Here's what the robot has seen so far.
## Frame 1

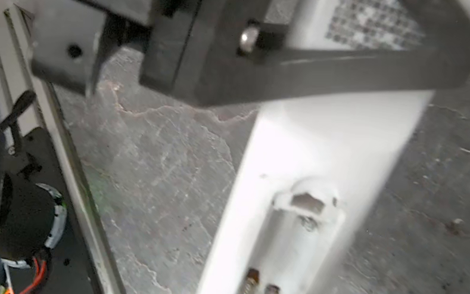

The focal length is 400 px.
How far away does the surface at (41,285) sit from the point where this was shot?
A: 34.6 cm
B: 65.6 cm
A: 34.6 cm
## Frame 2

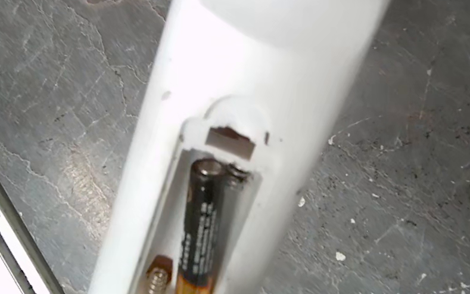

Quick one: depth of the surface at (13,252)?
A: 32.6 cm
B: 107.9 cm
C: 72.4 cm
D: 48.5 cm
A: 32.6 cm
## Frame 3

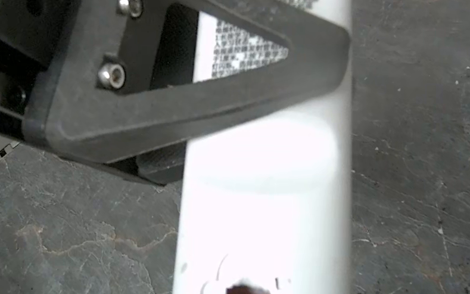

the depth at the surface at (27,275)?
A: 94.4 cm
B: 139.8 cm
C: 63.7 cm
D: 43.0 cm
D: 43.0 cm
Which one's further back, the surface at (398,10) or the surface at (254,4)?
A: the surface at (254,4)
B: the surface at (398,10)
B: the surface at (398,10)
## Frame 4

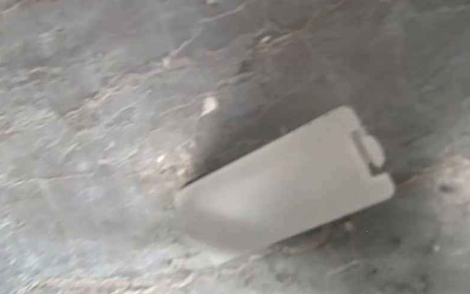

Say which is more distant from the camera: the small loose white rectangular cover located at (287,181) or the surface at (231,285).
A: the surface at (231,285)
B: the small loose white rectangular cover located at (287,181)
A: the surface at (231,285)
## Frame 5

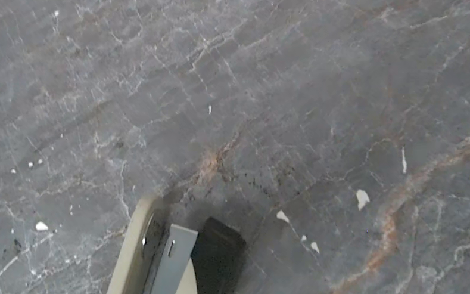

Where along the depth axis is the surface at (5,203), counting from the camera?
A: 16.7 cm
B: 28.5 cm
B: 28.5 cm
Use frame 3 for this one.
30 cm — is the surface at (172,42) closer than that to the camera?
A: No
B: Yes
B: Yes
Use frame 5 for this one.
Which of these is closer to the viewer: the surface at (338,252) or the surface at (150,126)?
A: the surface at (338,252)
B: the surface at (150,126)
A: the surface at (338,252)
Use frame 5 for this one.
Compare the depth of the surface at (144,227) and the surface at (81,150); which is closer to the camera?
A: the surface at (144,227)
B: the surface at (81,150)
A: the surface at (144,227)
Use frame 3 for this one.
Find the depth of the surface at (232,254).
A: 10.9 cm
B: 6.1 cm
A: 10.9 cm
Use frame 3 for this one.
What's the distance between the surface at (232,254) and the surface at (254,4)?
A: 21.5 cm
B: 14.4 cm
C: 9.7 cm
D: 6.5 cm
D: 6.5 cm
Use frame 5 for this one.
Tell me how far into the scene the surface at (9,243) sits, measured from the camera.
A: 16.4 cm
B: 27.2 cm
B: 27.2 cm
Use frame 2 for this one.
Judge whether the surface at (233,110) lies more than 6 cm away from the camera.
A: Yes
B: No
A: Yes
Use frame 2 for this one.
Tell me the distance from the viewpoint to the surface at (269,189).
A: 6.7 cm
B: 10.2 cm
B: 10.2 cm
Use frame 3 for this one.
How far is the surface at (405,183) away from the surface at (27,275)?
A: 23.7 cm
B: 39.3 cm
B: 39.3 cm
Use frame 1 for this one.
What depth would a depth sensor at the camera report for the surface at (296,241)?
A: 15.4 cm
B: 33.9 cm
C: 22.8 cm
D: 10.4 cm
A: 15.4 cm
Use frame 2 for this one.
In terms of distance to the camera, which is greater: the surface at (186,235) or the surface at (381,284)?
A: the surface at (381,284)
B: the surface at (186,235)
A: the surface at (381,284)
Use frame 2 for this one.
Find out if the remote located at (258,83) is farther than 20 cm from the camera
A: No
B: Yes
A: No
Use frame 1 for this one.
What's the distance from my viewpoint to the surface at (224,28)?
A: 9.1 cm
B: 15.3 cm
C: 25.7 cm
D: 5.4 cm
A: 9.1 cm
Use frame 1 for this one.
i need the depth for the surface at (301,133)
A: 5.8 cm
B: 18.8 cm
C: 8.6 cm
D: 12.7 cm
D: 12.7 cm
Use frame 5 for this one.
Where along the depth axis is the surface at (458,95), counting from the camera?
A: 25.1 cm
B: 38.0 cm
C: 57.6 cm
A: 25.1 cm
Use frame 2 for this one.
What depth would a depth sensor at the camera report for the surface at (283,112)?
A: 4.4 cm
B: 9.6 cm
B: 9.6 cm
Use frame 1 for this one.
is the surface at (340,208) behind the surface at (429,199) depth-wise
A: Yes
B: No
B: No
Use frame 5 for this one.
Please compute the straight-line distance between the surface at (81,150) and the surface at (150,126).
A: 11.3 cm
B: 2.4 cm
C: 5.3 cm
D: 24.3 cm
C: 5.3 cm
